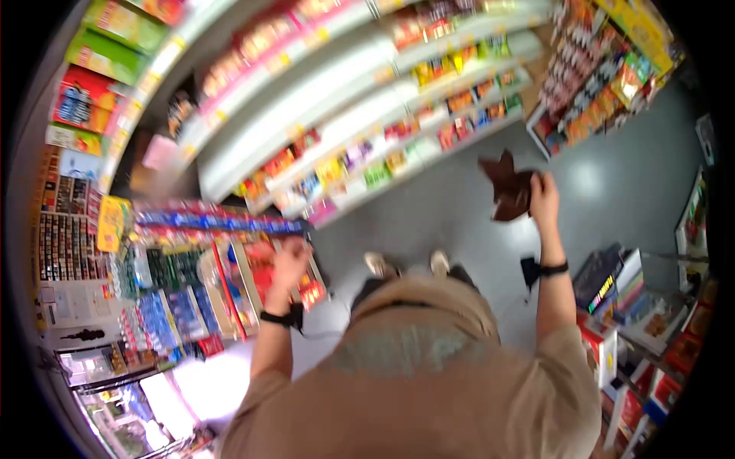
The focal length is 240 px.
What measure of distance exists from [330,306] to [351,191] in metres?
0.79

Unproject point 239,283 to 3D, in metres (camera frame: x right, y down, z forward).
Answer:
(-0.514, 0.263, 0.837)

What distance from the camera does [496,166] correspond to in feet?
1.99

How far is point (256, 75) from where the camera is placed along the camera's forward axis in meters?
0.38

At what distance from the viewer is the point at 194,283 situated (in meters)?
1.57

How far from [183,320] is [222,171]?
1541mm

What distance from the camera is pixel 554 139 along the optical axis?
101.8 cm

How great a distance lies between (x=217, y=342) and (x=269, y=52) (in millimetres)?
2287

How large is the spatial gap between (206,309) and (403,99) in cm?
206.8

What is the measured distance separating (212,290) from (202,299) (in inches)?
42.70

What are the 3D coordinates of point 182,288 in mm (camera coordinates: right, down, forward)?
(-1479, 566, 1421)

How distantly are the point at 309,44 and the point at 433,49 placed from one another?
0.35 metres

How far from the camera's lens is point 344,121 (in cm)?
81.4

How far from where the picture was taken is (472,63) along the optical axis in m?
0.69

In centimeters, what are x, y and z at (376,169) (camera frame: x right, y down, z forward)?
(5.8, -26.9, 126.0)

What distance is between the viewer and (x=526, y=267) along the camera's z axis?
400 mm

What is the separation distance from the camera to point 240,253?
85.8 centimetres

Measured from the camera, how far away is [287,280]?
46.5 centimetres
